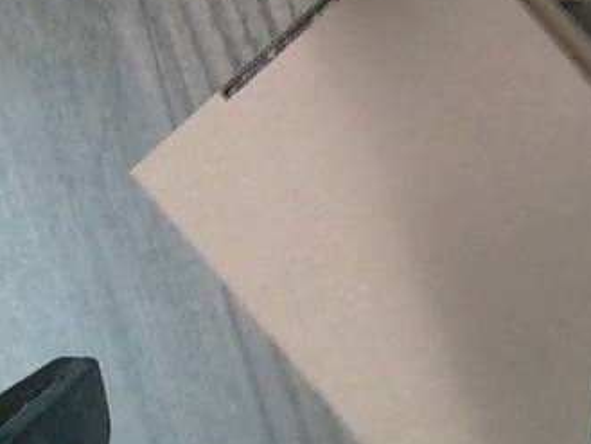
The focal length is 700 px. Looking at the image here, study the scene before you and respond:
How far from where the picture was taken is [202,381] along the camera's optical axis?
0.866ft

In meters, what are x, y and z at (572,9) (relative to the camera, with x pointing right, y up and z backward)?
(0.112, 0.086, -0.270)

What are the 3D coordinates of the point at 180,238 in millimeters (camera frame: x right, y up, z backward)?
(-42, -5, -266)

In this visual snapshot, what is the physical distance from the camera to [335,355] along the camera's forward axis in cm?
23.3

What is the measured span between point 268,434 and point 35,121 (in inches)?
5.68

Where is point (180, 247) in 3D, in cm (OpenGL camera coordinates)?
(-4.2, -0.9, -26.6)

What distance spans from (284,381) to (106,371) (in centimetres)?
6.4

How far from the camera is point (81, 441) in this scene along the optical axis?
0.10m

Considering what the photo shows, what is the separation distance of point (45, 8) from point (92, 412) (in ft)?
0.68

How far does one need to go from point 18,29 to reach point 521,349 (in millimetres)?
215

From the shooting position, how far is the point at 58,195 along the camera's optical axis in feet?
0.87

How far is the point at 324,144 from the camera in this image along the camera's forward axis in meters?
0.23

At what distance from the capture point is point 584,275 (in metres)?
0.22

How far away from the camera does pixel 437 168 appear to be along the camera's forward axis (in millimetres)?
220

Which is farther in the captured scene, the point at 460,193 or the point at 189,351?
the point at 189,351

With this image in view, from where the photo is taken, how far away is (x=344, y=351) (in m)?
0.23

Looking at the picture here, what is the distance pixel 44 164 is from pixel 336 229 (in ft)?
0.38

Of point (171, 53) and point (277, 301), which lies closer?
point (277, 301)

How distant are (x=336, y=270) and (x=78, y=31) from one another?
0.447 feet

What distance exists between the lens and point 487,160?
21.8cm

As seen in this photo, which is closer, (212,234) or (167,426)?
(212,234)
